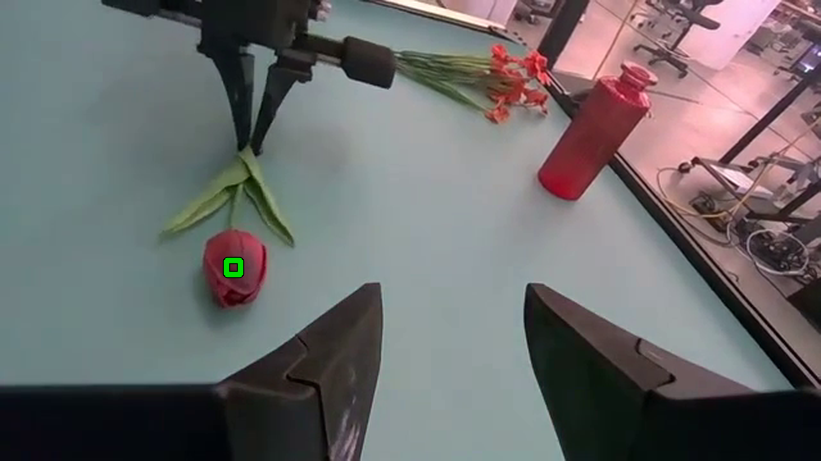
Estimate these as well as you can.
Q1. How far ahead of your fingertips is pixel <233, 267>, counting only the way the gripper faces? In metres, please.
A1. roughly 0.102 m

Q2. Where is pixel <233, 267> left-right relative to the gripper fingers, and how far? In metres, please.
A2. left by 0.108 m

